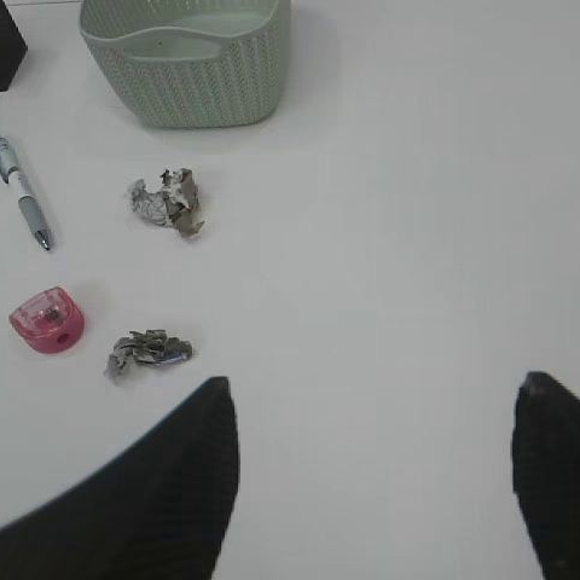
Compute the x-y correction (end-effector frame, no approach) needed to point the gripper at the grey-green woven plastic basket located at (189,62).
You'd go 5.0 in left and 1.1 in up.
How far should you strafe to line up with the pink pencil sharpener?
I'd say 7.9 in left.
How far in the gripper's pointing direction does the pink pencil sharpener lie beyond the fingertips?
Looks like 9.2 in.
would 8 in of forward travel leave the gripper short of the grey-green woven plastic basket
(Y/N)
Y
